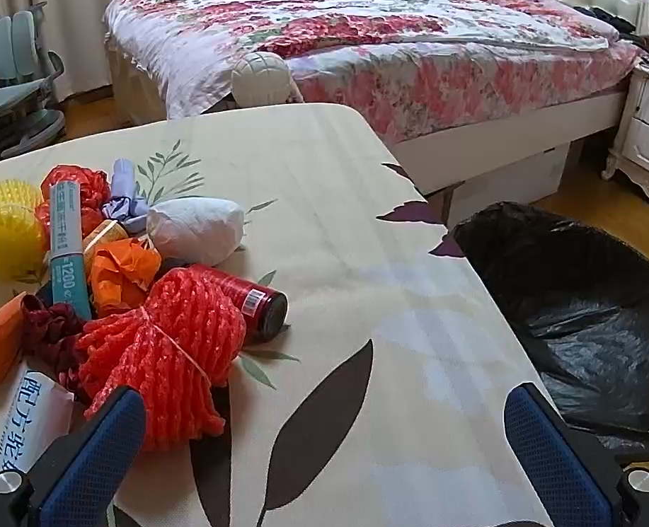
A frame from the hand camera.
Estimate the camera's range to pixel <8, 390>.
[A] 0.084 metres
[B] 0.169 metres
[B] 0.169 metres

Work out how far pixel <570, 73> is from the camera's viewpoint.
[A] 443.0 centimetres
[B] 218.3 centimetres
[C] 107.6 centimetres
[C] 107.6 centimetres

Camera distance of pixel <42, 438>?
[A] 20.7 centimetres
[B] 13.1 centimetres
[B] 13.1 centimetres

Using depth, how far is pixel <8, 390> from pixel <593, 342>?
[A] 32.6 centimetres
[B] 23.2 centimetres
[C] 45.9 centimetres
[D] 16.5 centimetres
[C] 45.9 centimetres

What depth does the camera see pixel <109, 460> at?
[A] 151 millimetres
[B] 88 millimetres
[B] 88 millimetres

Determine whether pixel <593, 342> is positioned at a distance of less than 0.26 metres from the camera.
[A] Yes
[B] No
[B] No

